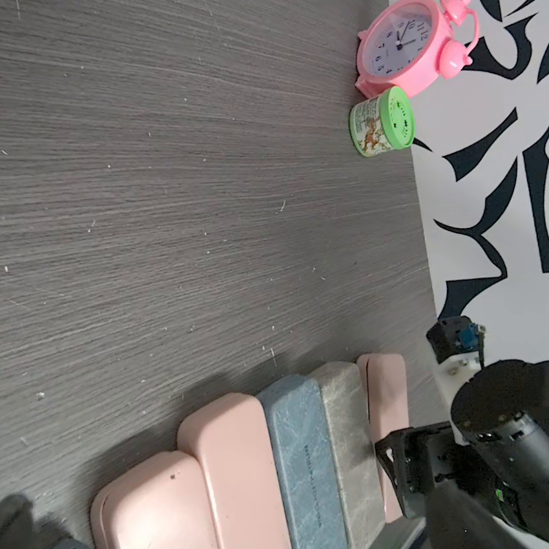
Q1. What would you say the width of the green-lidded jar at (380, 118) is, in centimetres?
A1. Approx. 7.6cm.

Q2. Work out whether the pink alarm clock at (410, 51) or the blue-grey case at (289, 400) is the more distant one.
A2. The pink alarm clock.

